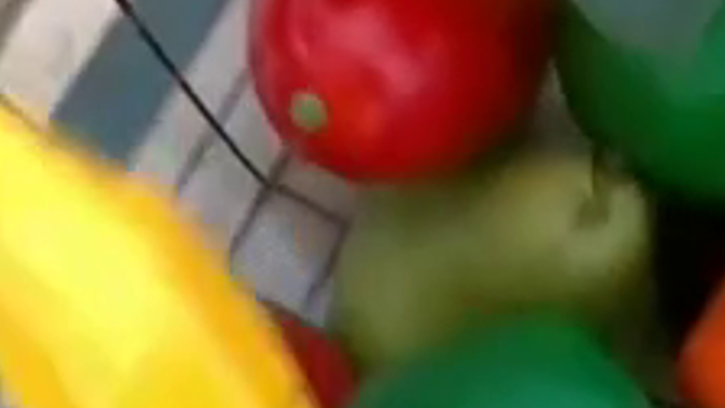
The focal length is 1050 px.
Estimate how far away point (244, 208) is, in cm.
28.3
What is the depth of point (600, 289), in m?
0.188
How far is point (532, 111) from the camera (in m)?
0.204
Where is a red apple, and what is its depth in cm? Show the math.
Pixel: (390, 50)
Edges: (250, 61), (545, 61)
Span in pixels = 545 - 250 = 295 px
True span ~ 5.6 cm
Depth = focal length * true span / span in pixels = 1050 * 5.6 / 295 = 19.9 cm
